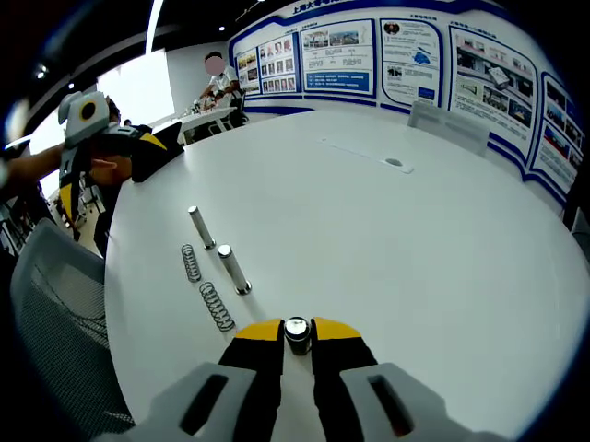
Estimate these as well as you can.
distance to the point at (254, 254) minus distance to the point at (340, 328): 13 cm.
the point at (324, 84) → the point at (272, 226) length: 267 cm.
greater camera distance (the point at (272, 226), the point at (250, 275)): The point at (272, 226).
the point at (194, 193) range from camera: 33 cm.
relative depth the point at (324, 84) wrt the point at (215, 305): 190 cm.
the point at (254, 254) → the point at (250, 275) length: 3 cm.
